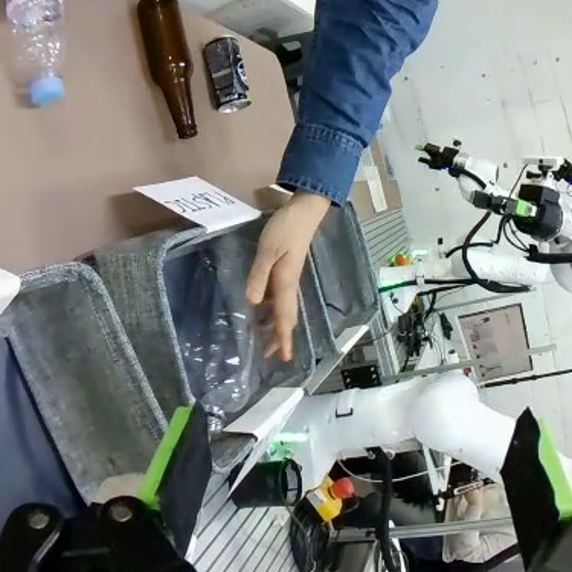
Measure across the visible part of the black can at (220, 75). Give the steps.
Physical size ≈ 5.8 cm
Endpoints: (207, 78), (245, 70)
Apparent size = √((245 - 207)² + (78 - 70)²) = 39 px
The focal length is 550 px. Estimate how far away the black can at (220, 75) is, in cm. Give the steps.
Depth = focal length × physical size / apparent size = 550 × 5.8 / 39 = 81.8 cm
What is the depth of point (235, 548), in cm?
84.7
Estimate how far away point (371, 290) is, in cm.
104.5
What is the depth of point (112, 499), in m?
0.107
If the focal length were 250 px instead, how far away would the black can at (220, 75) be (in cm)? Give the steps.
Depth = focal length × physical size / apparent size = 250 × 5.8 / 39 = 37.2 cm
